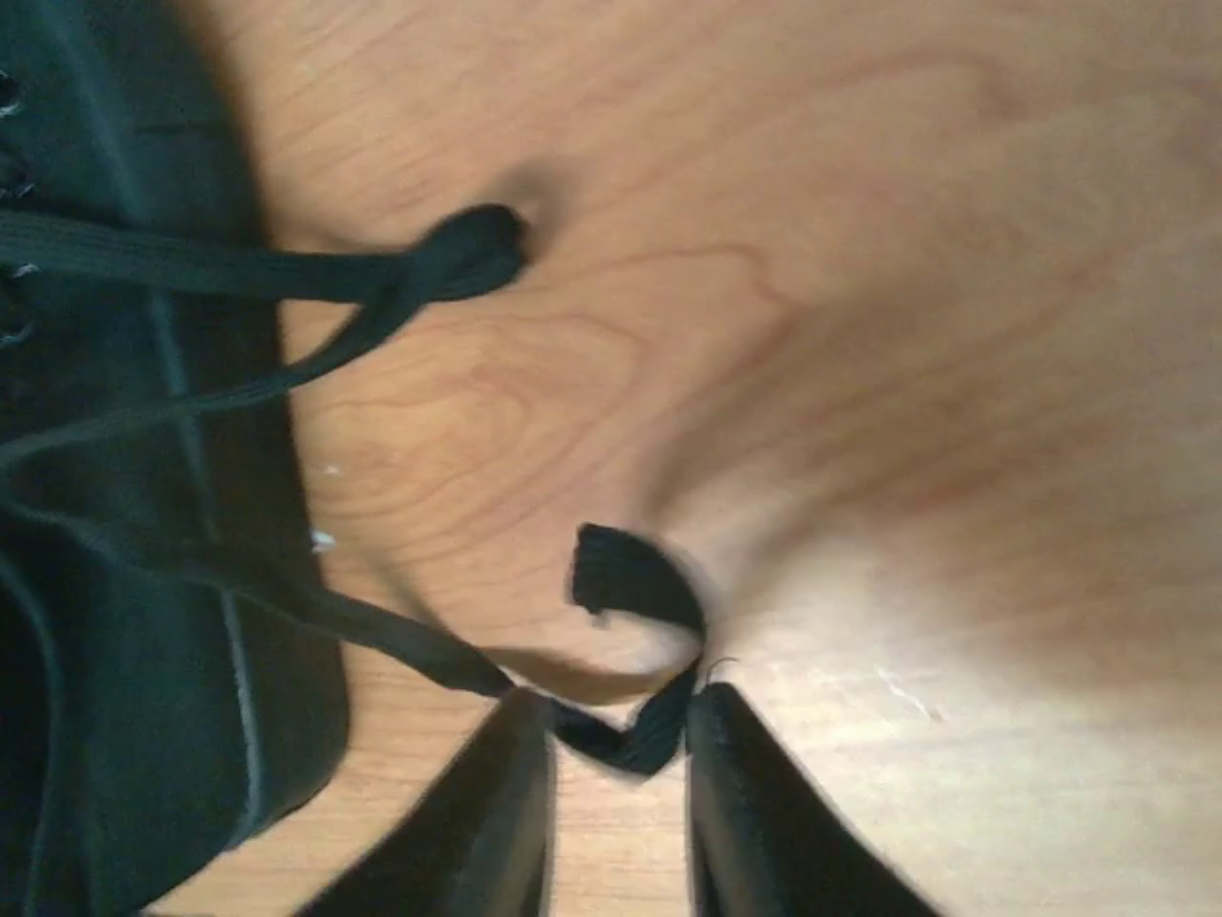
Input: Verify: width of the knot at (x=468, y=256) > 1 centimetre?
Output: yes
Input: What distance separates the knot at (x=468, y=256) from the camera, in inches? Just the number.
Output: 5.3
